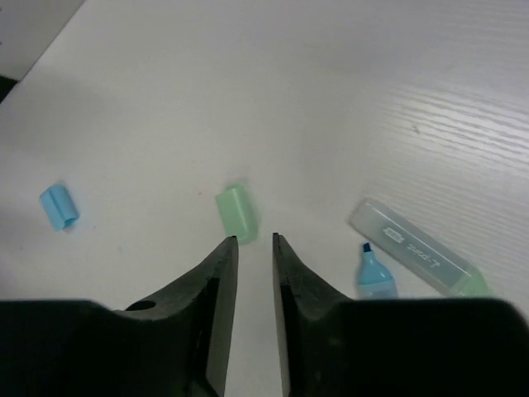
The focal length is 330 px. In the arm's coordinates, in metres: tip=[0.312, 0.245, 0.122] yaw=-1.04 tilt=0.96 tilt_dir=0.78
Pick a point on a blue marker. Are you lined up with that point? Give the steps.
Blue marker: pixel (375, 279)
Where the gripper would land if lowered straight down: (305, 231)
Error right in the image ≈ 0.050 m
Error up in the image ≈ -0.032 m
Image right, in the arm's axes = (cos(yaw), sin(yaw)) = (cos(-1.04), sin(-1.04)) = (0.506, -0.862)
Image up, in the arm's axes = (-sin(yaw), cos(yaw)) = (0.862, 0.506)
Move = error right × image right + error up × image up = 0.050 × (0.506, -0.862) + (-0.032) × (0.862, 0.506) = (-0.002, -0.059) m
Target = tip + move = (0.312, 0.245) + (-0.002, -0.059) = (0.310, 0.186) m
Distance to move = √((-0.002)² + (-0.059)²) = 0.059 m
Lined up (within 0.02 m)? 0.059 ≥ 0.02, so no
